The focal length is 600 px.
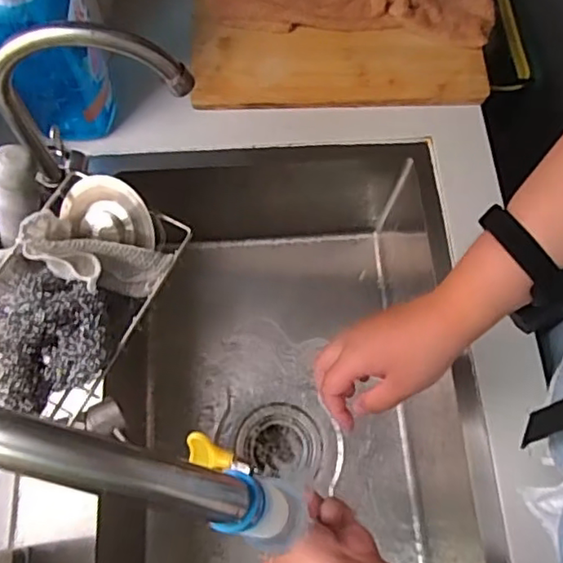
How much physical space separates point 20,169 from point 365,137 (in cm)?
40.5

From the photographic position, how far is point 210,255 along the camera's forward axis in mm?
860

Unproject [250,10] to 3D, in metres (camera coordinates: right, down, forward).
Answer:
(-0.038, -0.341, 0.733)

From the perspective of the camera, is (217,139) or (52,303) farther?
(217,139)

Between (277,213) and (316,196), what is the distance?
64mm

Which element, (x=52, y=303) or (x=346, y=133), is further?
(x=346, y=133)

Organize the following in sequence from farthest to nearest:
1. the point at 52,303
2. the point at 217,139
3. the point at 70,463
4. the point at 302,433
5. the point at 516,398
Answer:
the point at 302,433 → the point at 217,139 → the point at 516,398 → the point at 52,303 → the point at 70,463

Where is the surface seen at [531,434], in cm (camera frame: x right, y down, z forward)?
(19.4, 11.8, 47.1)

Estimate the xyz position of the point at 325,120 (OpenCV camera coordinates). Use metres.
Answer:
(0.055, -0.199, 0.726)

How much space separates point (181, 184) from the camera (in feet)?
2.382

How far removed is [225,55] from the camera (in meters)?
0.729

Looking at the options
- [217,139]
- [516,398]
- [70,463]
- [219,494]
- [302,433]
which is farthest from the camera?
[302,433]

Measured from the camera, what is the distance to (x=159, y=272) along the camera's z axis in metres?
0.427

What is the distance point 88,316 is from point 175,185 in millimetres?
352

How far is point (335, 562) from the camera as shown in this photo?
46.6cm

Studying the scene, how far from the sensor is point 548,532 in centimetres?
51.5

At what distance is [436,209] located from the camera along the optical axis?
2.336 feet

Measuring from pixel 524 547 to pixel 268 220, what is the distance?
0.492 meters

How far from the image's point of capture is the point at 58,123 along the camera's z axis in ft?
2.212

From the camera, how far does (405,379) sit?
1.588 ft

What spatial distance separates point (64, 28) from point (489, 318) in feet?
1.255

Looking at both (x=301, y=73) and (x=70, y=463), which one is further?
(x=301, y=73)

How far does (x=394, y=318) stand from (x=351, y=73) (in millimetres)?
374
